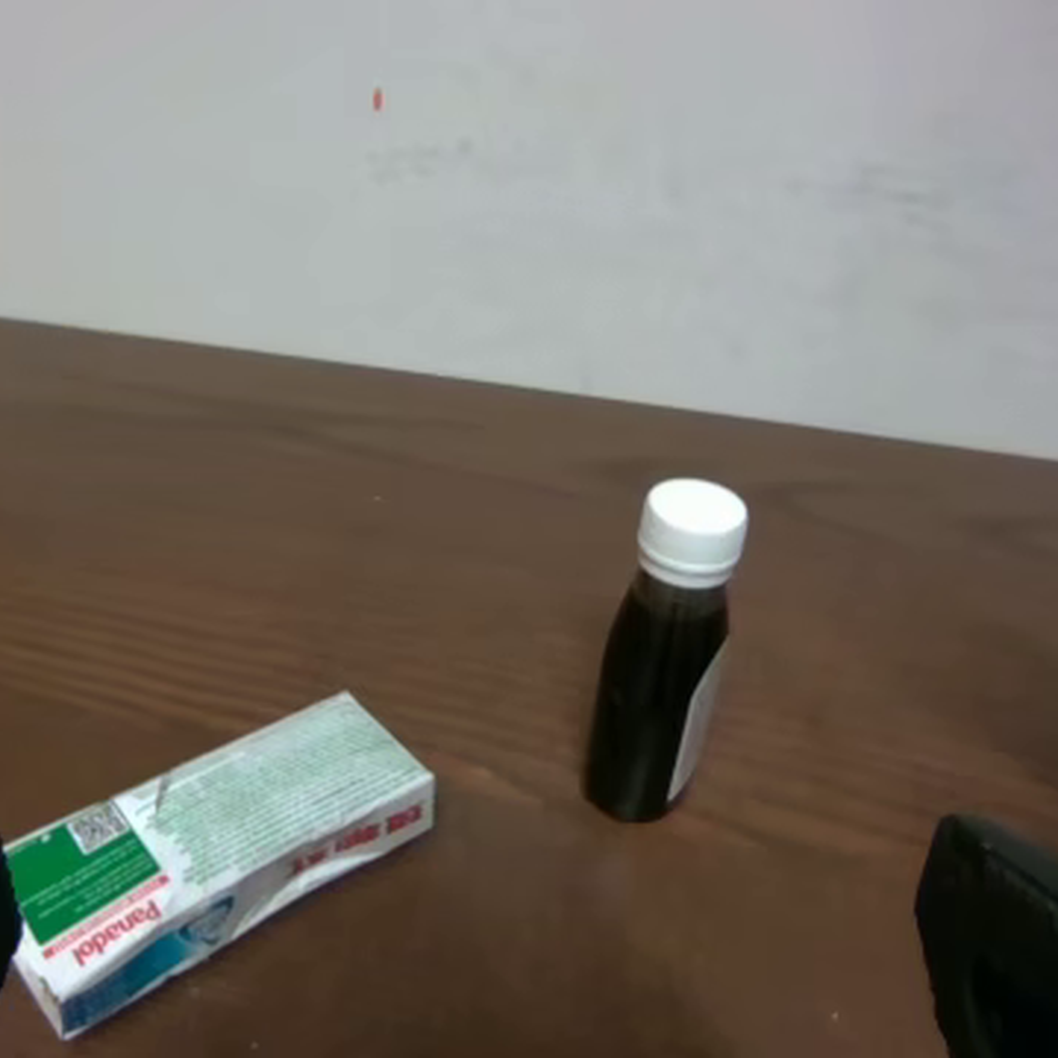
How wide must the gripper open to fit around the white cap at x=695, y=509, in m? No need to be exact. 0.03
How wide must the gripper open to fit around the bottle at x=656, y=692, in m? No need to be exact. 0.03
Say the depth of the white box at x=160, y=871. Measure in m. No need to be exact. 0.26
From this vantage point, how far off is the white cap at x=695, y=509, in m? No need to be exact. 0.27
